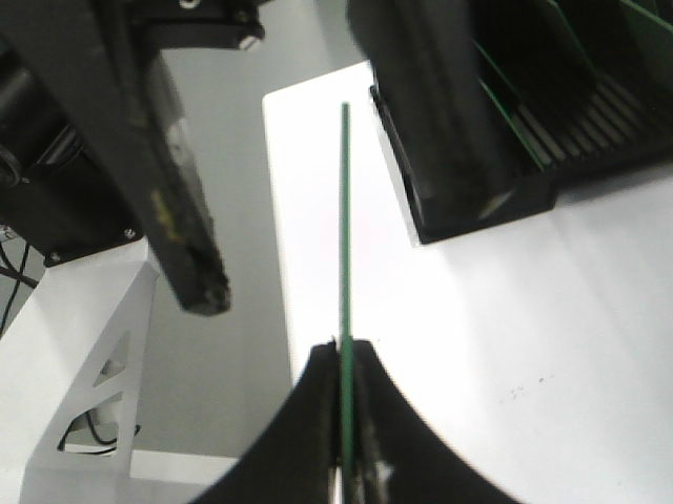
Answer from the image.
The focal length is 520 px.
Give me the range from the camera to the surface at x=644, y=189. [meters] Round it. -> 0.35
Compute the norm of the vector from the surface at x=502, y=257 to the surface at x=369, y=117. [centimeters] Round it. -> 20
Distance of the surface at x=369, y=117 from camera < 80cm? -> Yes
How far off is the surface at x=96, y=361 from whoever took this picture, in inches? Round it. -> 18
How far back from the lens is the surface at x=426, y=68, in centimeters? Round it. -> 9
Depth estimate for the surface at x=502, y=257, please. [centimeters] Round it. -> 35
